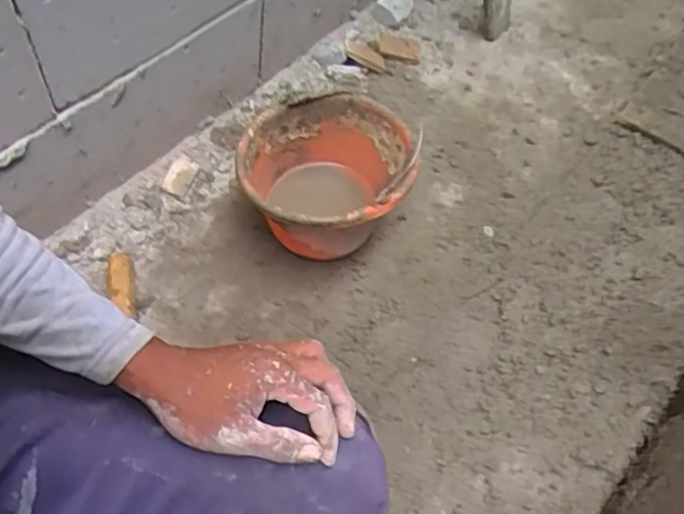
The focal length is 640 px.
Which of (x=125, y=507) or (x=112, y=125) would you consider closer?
(x=125, y=507)

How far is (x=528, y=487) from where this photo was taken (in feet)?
2.686

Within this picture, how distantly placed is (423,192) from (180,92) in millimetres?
411

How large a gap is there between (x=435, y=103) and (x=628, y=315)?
0.480 m

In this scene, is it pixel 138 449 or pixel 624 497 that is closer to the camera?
pixel 138 449

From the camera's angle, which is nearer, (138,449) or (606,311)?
(138,449)

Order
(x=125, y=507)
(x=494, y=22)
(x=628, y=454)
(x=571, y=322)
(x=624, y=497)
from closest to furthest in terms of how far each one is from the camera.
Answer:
(x=125, y=507) < (x=624, y=497) < (x=628, y=454) < (x=571, y=322) < (x=494, y=22)

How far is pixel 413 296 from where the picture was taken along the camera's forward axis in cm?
94.9

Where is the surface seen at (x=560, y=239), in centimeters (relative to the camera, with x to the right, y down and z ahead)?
(34.8, -2.8, 101.3)

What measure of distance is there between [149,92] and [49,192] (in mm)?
187

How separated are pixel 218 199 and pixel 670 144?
2.595ft

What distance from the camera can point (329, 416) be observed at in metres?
0.476

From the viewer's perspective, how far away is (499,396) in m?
0.865

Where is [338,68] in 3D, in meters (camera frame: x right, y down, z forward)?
(-0.006, -0.332, 1.127)

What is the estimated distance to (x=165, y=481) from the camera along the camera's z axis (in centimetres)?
46.2

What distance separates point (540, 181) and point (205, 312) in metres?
0.602

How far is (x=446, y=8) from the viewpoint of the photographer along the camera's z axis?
4.116 ft

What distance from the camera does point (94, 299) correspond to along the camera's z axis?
45.7 centimetres

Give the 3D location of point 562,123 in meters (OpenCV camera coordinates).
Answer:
(0.406, -0.245, 1.172)

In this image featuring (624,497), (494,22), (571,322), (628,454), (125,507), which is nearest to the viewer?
(125,507)

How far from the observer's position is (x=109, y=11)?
0.722 m

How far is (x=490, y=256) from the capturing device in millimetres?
988

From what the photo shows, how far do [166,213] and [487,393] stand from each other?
1.766 ft
